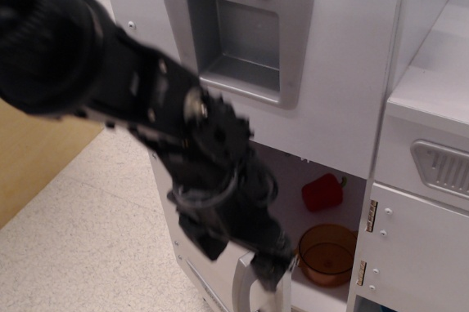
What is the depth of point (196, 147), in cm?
26.4
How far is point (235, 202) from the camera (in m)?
0.304
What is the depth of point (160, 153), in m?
0.267
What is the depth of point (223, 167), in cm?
26.4
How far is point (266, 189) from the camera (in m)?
0.331
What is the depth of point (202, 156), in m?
0.259
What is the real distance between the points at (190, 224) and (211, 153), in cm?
11.4
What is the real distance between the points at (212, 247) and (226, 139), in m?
0.137
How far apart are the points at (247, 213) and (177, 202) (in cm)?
5.6
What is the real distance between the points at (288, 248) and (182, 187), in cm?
7.5
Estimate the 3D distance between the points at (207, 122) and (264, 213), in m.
0.102
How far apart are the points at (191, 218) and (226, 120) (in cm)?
11.6
